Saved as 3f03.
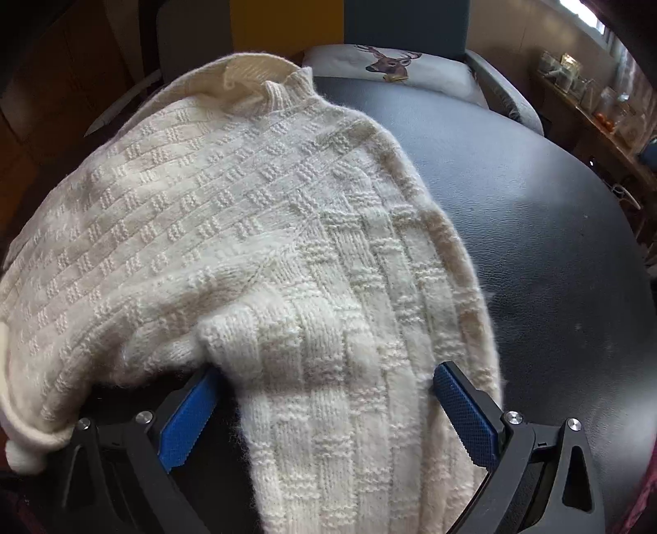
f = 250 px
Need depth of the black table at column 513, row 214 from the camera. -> 150 millimeters
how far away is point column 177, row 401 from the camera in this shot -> 74 millimeters
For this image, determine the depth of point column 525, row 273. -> 130 millimeters
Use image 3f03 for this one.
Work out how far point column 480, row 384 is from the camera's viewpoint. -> 101 millimeters
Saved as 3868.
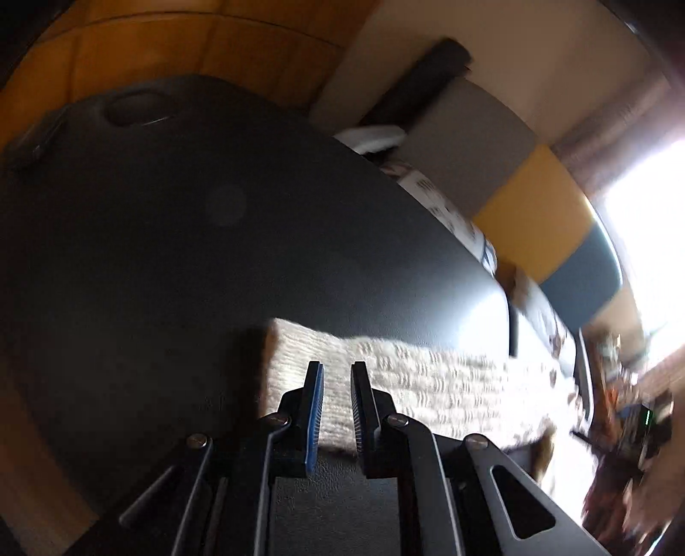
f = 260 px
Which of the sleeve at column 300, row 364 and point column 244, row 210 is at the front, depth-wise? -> the sleeve at column 300, row 364
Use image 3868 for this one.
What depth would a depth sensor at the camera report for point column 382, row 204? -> 351 millimeters
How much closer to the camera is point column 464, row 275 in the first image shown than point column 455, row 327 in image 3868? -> 175 millimeters
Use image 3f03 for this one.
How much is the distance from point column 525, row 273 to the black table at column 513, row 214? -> 52 millimeters
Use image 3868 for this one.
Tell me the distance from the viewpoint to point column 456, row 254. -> 386 millimeters
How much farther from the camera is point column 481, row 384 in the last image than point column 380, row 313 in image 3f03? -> 114 millimeters
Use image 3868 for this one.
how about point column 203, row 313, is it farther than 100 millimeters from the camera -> yes
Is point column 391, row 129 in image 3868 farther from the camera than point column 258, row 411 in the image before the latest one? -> yes
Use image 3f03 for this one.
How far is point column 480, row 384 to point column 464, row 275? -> 57 millimeters
